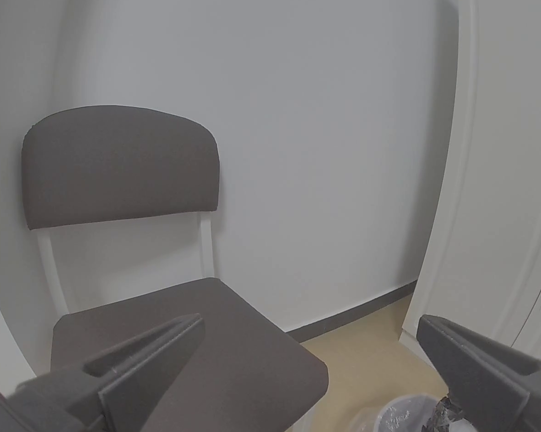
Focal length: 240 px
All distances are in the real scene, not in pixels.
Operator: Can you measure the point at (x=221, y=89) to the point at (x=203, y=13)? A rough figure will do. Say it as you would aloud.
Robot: Nineteen centimetres.
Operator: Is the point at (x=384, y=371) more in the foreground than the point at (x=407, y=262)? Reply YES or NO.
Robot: YES.
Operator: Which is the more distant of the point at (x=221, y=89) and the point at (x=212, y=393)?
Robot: The point at (x=221, y=89).
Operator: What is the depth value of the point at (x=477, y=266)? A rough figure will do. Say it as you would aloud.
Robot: Fifty-five centimetres.
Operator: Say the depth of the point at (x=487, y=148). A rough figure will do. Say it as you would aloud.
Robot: Forty-nine centimetres.
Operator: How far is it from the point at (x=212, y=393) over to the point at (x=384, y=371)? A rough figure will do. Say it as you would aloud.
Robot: Seventy-five centimetres.
